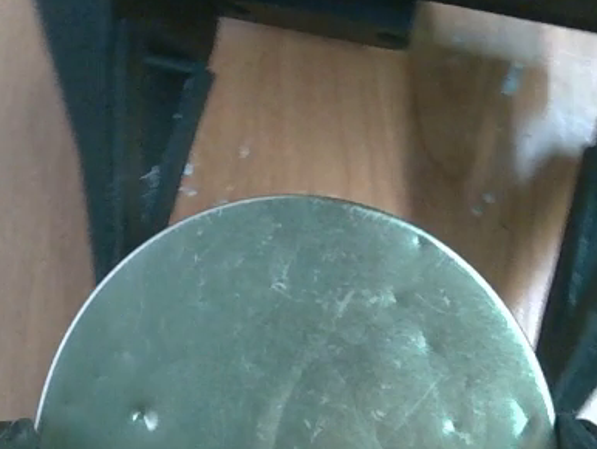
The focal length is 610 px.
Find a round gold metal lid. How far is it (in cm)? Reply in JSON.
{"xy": [296, 409], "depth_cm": 9.3}
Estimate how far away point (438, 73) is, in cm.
17.0
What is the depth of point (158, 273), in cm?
9.8
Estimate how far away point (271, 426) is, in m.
0.093
